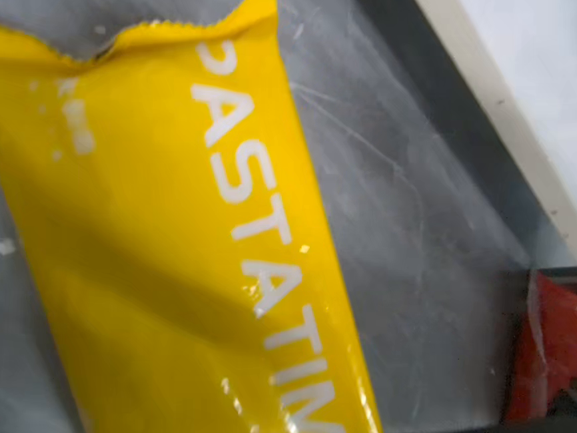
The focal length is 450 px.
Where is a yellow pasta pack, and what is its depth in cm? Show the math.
Pixel: (147, 145)
Edge pixels: (48, 320), (333, 251)
Span in the image = sqrt((333 - 48)^2 + (320 - 251)^2) = 293 px
Physical span ≈ 7.8 cm
Distance = focal length * physical span / span in the image = 450 * 7.8 / 293 = 12.0 cm
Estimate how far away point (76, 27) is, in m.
0.146
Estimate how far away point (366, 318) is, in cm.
22.1
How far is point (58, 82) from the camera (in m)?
0.111
